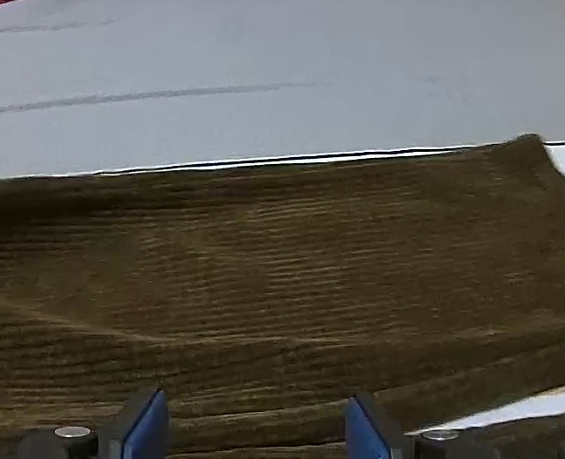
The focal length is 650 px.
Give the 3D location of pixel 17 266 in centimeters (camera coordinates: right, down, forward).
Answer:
(-15.7, 2.1, 36.3)

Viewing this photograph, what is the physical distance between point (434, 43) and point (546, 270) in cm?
41.7

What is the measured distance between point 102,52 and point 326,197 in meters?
0.380

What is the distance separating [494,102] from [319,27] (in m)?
0.250

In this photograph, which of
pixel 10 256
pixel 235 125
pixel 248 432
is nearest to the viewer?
pixel 248 432

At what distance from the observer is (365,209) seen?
0.467 metres

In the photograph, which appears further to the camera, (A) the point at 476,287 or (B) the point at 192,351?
(A) the point at 476,287

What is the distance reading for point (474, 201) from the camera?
1.602 ft

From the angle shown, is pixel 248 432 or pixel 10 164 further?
pixel 10 164

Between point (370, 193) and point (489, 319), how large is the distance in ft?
0.452

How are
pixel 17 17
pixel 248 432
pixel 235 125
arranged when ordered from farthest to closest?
pixel 17 17
pixel 235 125
pixel 248 432

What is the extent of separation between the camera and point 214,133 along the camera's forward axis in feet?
1.875

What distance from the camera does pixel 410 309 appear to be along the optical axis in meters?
0.394

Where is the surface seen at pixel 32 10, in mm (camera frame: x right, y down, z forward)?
(-329, -295, 785)

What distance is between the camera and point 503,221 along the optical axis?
47.1 cm

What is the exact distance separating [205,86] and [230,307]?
13.32 inches

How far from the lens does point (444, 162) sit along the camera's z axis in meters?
0.523

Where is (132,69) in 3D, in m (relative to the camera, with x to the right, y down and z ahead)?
(-0.159, -0.172, 0.666)

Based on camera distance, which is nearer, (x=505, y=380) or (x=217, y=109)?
(x=505, y=380)

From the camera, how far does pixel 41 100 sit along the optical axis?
60.9 cm

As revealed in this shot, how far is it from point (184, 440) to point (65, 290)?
0.119 metres

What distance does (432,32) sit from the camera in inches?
30.86

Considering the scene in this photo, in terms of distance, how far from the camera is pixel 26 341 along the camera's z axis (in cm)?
32.2
